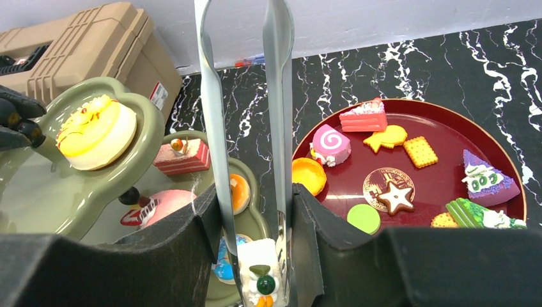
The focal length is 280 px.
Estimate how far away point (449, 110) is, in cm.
41.1
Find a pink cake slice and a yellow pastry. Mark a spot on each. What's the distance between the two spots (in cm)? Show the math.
Pink cake slice: at (330, 144), depth: about 43.1 cm
Yellow pastry: at (96, 133), depth: about 22.8 cm
Difference across the image: about 23.6 cm
Depth difference = 43.1 - 22.8 = 20.3 cm
Total distance = sqrt(difference across the image^2 + depth difference^2) = sqrt(23.6^2 + 20.3^2) = 31.1 cm
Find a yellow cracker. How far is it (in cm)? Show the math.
Location: (424, 158)
Edges: (412, 139), (428, 165)
Span in pixels = sqrt((428 - 412)^2 + (165 - 139)^2) = 31 px
Actual span: about 4.6 cm
Distance from the camera = focal length * actual span / span in pixels = 280 * 4.6 / 31 = 41.5 cm
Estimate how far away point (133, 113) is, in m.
0.25
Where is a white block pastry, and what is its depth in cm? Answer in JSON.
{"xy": [256, 252], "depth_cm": 23.8}
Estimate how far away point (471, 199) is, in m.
0.34
